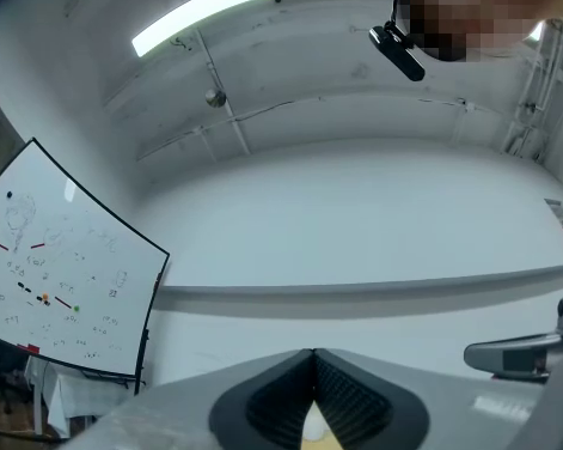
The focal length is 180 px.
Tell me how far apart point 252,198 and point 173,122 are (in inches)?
63.89

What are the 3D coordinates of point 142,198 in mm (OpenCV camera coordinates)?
(-1961, -436, 2299)

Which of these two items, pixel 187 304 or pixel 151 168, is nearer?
pixel 187 304

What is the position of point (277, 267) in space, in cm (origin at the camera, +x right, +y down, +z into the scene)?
(-2.3, 23.8, 99.2)

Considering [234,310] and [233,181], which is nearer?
[234,310]

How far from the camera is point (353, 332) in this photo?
2.565 ft

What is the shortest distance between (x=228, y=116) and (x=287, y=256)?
5.158 ft

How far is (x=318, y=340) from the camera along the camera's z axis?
0.808 m

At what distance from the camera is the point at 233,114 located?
170.7cm

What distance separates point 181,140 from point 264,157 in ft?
3.454

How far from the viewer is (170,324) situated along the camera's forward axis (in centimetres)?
111.1

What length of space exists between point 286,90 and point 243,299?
6.430 ft

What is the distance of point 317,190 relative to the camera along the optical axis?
133.0cm

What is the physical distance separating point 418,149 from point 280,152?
1396 mm

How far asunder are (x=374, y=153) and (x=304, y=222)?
3.302 feet

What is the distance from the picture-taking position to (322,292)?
3.117 feet

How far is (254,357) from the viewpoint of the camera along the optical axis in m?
0.836

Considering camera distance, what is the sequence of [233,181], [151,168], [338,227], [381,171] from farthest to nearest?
[151,168]
[233,181]
[381,171]
[338,227]

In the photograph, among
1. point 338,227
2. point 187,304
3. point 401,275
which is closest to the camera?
point 401,275

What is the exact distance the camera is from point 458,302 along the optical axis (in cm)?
67.0

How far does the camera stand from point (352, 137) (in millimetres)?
1740

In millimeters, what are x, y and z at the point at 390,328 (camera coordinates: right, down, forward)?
(564, 531, 730)

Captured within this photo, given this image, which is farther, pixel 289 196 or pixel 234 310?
pixel 289 196
